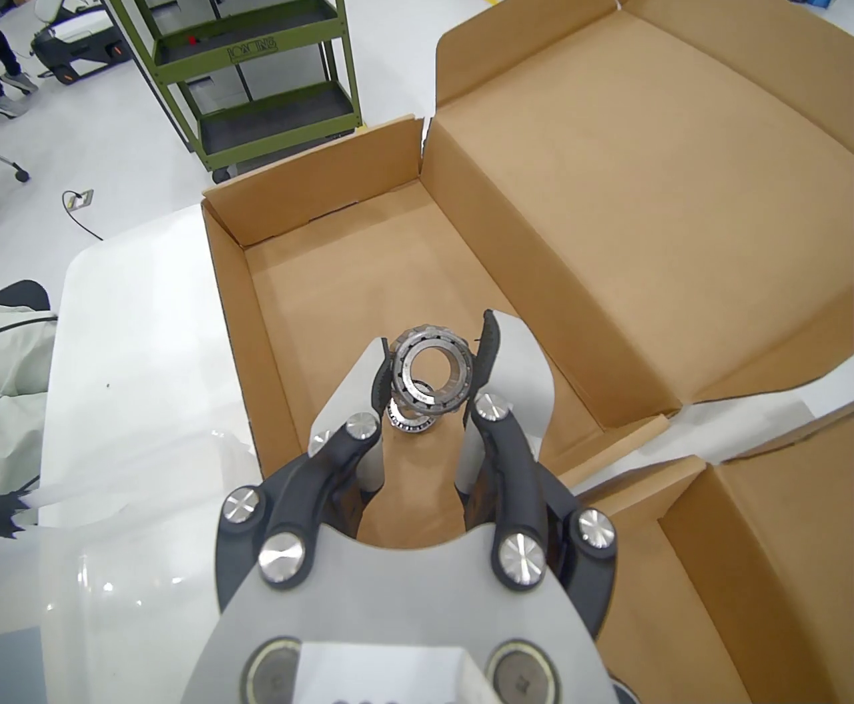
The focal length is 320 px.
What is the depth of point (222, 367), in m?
0.267
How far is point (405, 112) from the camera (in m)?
1.398
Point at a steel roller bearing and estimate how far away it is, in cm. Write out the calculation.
Location: (446, 399)
Opposite edges: (431, 325), (433, 416)
Apparent size = √((433 - 431)² + (416 - 325)²) = 91 px
True size ≈ 3.4 cm
Distance from the camera = focal length × true size / apparent size = 320 × 3.4 / 91 = 12.0 cm
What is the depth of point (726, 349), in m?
0.160
